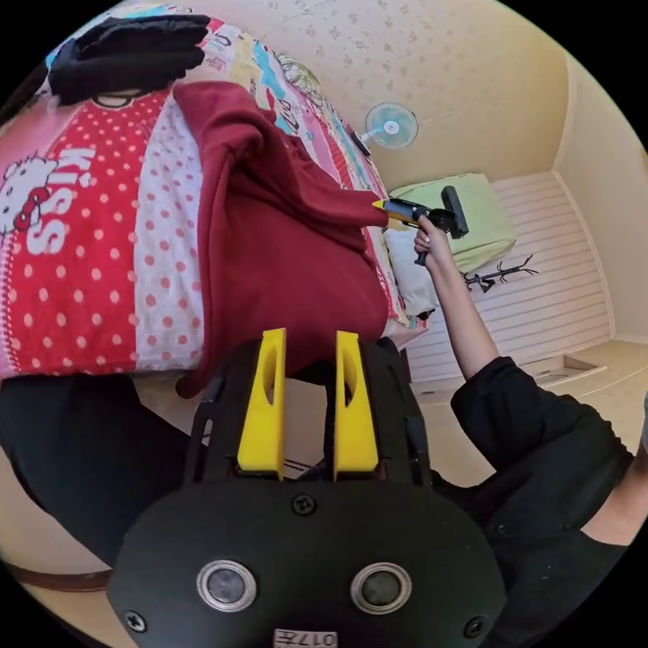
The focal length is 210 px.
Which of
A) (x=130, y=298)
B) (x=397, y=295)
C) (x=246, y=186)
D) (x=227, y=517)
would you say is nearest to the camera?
(x=227, y=517)

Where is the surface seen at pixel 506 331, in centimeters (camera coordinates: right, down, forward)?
(188.5, 4.5, 175.1)

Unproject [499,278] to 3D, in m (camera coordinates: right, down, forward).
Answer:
(1.724, -0.472, 1.680)

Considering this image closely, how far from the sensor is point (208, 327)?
6.09 inches

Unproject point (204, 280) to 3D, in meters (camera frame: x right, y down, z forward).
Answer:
(-0.091, -0.035, 0.148)

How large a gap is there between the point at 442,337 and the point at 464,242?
101.8 cm

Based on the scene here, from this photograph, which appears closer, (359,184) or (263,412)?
(263,412)

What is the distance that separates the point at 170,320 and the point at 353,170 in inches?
35.16

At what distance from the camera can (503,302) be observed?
5.725 ft

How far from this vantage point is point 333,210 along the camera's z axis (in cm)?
32.0

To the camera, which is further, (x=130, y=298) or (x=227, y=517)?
(x=130, y=298)

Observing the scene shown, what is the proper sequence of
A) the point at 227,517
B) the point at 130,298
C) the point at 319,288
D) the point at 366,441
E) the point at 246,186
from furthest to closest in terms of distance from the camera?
the point at 319,288 → the point at 246,186 → the point at 130,298 → the point at 366,441 → the point at 227,517

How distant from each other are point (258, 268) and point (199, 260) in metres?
0.066

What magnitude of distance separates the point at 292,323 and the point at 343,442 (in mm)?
179

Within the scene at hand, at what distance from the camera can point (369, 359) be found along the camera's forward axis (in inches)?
3.95

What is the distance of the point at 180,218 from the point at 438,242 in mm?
412

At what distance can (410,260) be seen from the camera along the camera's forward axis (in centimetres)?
69.5

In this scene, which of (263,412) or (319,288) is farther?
(319,288)

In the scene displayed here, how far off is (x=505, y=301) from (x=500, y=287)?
0.152 metres

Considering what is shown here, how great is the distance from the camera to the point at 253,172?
0.662 ft

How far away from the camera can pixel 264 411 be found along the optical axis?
0.242 feet

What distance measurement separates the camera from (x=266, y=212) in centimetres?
22.9

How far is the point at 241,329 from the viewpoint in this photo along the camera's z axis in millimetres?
184
